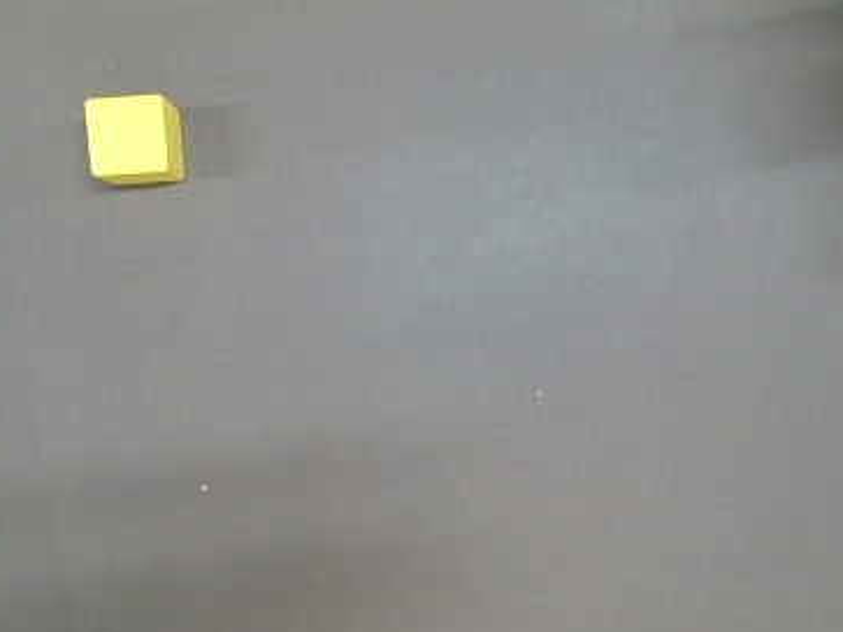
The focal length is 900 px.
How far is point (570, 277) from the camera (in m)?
0.629
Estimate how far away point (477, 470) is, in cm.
63.6
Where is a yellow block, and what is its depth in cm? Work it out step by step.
Pixel: (135, 147)
Opposite edges: (90, 144), (180, 136)
Apparent size = sqrt((180 - 90)**2 + (144 - 136)**2) = 90 px
Physical size ~ 5.6 cm
Depth = focal length * physical size / apparent size = 900 * 5.6 / 90 = 56.0 cm
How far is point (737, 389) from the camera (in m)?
0.636
